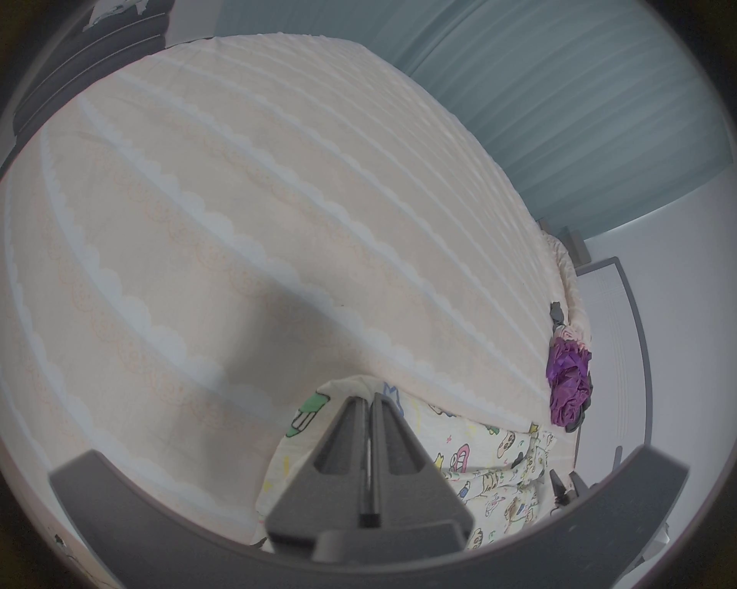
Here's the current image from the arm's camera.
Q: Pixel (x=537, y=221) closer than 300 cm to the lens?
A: yes
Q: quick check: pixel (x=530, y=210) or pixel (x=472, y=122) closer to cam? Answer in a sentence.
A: In this photo, of pixel (x=530, y=210) and pixel (x=472, y=122), the one closer to the camera is pixel (x=472, y=122).
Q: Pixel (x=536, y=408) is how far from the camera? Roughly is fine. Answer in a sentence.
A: The camera sees pixel (x=536, y=408) at a depth of 29 cm.
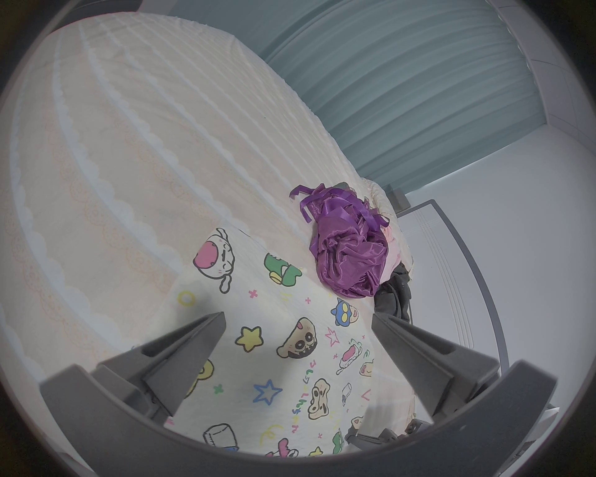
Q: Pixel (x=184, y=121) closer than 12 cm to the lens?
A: no
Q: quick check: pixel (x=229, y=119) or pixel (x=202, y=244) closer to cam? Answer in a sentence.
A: In this photo, of pixel (x=229, y=119) and pixel (x=202, y=244), the one closer to the camera is pixel (x=202, y=244).
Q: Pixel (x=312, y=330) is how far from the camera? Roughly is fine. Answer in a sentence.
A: The camera sees pixel (x=312, y=330) at a depth of 15 cm.
